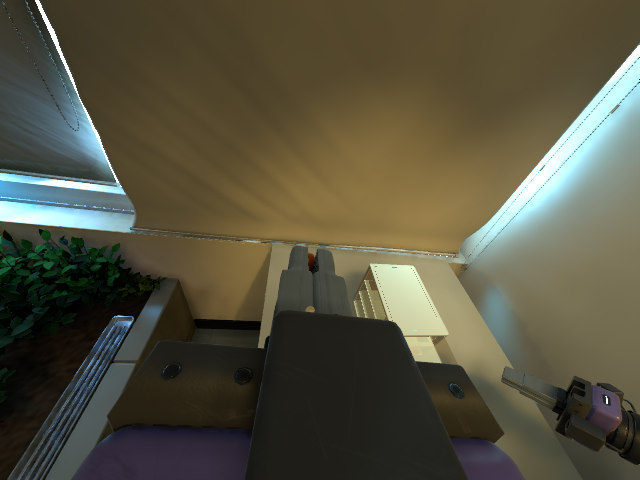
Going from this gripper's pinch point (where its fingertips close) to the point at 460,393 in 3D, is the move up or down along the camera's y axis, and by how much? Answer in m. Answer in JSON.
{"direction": "down", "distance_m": 0.027}

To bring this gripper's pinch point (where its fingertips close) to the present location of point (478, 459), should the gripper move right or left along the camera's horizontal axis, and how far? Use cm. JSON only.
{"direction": "right", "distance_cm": 4.4}

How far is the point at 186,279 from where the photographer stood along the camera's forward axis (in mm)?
1067

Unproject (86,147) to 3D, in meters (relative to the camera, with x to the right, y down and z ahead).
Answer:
(-0.737, -0.292, 0.722)

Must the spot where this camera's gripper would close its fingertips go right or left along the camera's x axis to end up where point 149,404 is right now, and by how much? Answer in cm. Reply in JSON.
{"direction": "left", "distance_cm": 3.0}

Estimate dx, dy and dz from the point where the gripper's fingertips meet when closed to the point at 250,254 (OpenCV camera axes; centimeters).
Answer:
(-29.0, 4.5, 82.2)

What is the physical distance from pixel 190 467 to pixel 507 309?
3.840ft

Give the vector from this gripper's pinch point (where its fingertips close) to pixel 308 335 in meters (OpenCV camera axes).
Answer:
(0.005, 0.003, -0.109)

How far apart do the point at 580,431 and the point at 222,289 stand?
1.182 m

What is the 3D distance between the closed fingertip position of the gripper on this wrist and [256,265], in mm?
920

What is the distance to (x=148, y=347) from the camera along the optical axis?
2.808 ft

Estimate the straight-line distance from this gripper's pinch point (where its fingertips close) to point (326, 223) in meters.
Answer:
0.762

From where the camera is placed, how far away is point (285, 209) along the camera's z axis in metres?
0.856

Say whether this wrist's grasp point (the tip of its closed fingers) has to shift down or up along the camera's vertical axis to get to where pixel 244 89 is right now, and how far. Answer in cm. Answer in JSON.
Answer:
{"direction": "up", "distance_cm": 41.0}

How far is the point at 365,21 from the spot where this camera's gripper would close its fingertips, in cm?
63.7

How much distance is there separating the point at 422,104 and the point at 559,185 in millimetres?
569

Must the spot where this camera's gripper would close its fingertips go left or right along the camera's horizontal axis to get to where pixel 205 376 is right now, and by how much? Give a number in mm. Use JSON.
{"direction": "left", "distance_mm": 22}

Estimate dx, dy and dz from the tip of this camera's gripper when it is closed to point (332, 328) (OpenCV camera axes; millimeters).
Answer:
(10, 3, -106)

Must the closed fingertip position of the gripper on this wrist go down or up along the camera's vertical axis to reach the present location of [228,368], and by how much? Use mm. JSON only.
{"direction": "down", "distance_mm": 17}

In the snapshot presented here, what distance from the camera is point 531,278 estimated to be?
0.826 meters
